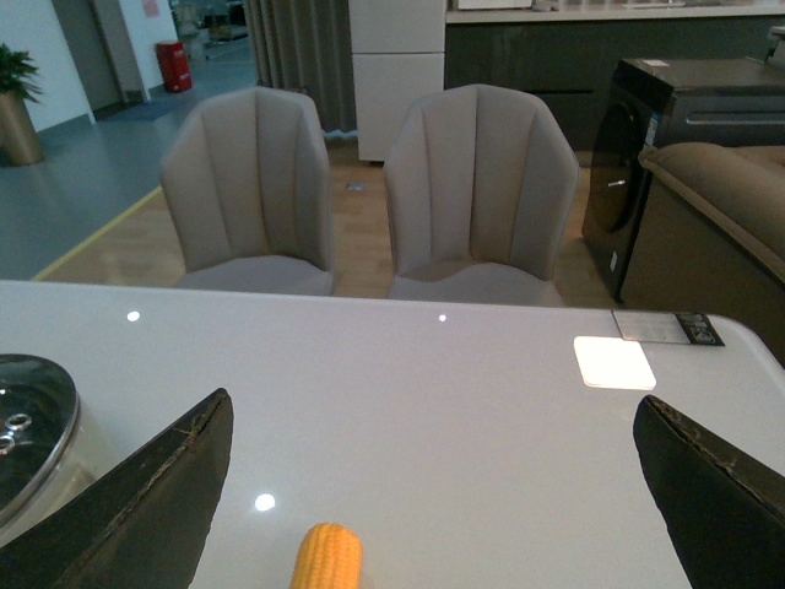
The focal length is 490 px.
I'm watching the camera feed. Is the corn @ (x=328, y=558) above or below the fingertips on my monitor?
The corn @ (x=328, y=558) appears below the fingertips in the shot.

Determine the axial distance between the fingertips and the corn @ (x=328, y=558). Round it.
Close to 14 cm.

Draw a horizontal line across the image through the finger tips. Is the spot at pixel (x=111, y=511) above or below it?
The spot at pixel (x=111, y=511) appears below the finger tips in the image.

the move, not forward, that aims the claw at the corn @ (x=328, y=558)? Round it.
Shift 6 cm left and 28 cm down.

